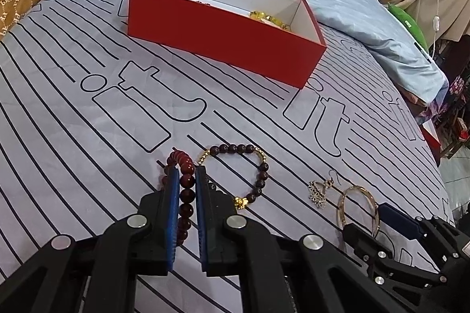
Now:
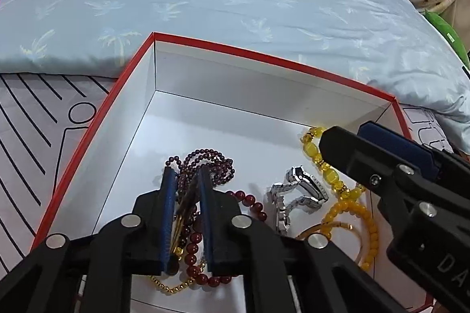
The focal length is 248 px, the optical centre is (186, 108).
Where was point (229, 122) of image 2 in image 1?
[213, 3]
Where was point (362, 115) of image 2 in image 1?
[288, 7]
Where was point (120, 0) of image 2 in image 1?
out of view
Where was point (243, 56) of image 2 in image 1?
out of view
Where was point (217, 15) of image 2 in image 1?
out of view
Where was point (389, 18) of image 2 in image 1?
out of view
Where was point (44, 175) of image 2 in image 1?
[116, 6]
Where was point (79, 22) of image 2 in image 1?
out of view
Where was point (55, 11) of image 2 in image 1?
out of view
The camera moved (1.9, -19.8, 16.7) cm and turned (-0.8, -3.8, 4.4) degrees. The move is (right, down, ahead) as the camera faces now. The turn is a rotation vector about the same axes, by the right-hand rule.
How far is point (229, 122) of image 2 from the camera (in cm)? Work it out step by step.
Same point in image 1: (213, 3)
Lens distortion: too large to triangulate
Depth by eye ≈ 21.6 cm
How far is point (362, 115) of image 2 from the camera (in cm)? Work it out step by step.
Same point in image 1: (288, 7)
Lens distortion: too large to triangulate
Depth by eye ≈ 19.0 cm
